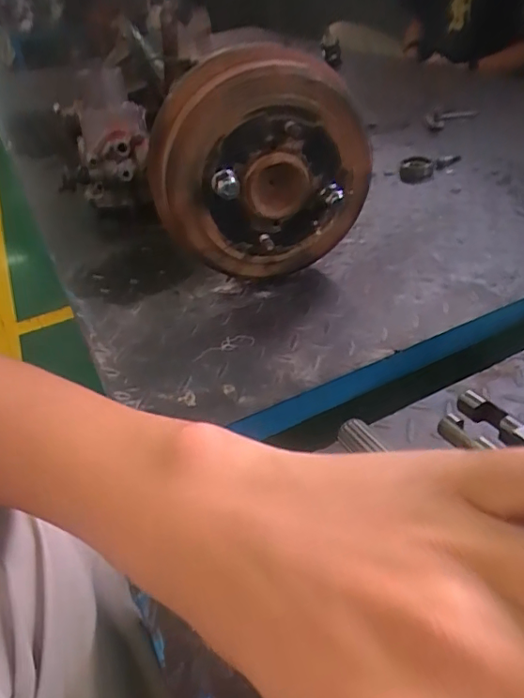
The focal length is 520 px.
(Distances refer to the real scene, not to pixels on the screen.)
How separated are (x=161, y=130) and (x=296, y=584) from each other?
46.4 cm

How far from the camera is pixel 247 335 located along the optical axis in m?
0.534

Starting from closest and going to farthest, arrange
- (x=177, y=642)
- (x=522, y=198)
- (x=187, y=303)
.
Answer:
(x=177, y=642)
(x=187, y=303)
(x=522, y=198)

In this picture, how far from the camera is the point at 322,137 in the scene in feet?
1.650

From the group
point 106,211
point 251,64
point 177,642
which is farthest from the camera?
point 106,211

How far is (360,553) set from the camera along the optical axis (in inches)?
4.92

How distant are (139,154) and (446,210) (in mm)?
440

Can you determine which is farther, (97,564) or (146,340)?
(146,340)

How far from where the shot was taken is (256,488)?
0.509ft

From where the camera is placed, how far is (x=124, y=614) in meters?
0.396

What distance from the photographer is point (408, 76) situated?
3.909 ft

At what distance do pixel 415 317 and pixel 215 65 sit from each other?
1.006 ft

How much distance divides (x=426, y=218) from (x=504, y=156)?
0.250 meters

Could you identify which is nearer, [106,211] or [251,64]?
[251,64]

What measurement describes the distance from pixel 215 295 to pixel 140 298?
87mm

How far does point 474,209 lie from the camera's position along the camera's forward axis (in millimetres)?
707

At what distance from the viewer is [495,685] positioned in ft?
0.318

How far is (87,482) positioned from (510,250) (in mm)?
569

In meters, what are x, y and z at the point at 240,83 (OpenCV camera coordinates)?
(-0.018, -0.233, 0.457)

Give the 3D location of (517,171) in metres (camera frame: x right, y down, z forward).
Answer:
(0.383, -0.267, 0.784)

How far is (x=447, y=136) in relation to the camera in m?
0.952

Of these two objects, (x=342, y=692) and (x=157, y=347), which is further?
(x=157, y=347)

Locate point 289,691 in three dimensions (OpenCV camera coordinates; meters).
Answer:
(0.007, 0.082, 0.124)
